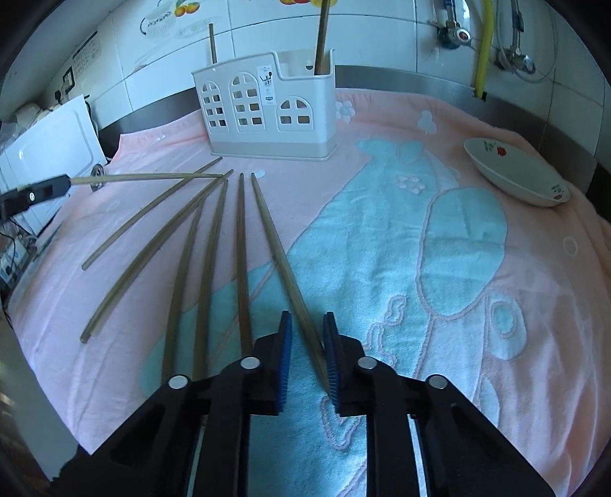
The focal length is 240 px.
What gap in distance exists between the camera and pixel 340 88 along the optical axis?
0.31 meters

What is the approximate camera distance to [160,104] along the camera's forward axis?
369 mm

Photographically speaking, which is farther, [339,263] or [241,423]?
[339,263]

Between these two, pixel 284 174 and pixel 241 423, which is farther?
pixel 284 174

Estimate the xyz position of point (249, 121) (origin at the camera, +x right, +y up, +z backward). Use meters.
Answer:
(-0.070, 0.174, -0.254)

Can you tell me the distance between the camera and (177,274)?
16.2cm

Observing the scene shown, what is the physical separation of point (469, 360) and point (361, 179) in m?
0.20

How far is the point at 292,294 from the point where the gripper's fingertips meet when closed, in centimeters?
2.2

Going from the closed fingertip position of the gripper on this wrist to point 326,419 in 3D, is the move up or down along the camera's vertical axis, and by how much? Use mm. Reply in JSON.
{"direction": "down", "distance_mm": 40}

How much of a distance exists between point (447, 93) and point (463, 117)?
0.05 metres

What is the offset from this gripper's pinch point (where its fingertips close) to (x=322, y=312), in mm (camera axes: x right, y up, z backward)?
(9, 6, -4)

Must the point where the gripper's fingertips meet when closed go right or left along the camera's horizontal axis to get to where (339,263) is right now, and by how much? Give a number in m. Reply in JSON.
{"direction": "right", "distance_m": 0.022}

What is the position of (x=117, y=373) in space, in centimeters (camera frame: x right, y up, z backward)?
(-12.7, -7.7, -10.7)

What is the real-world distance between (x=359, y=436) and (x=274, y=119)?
0.30 m

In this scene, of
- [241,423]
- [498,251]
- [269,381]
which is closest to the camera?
[241,423]

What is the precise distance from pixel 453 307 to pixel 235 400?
13.3 cm

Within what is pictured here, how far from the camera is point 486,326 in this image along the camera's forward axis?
0.366 feet

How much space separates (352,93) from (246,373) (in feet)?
1.34

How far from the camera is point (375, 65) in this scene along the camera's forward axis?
286 millimetres

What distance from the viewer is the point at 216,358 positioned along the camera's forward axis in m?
0.12

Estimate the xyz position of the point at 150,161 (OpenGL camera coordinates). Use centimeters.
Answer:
(-30.0, 19.0, -35.5)

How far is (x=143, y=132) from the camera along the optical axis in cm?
41.2

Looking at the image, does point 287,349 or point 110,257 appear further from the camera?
point 110,257

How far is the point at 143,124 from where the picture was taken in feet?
1.33

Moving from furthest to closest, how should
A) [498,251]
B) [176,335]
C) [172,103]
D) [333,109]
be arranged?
[172,103] > [333,109] > [498,251] > [176,335]

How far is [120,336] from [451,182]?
13.88 inches

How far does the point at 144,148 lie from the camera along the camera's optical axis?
0.42 metres
